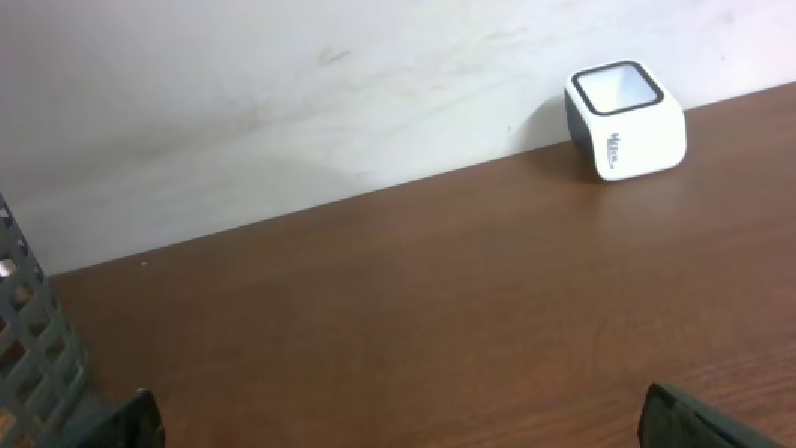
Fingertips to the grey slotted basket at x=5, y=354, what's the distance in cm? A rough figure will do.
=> 35 centimeters
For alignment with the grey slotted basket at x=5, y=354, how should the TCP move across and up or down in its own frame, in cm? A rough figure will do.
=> 27 centimeters to the left and 14 centimeters down
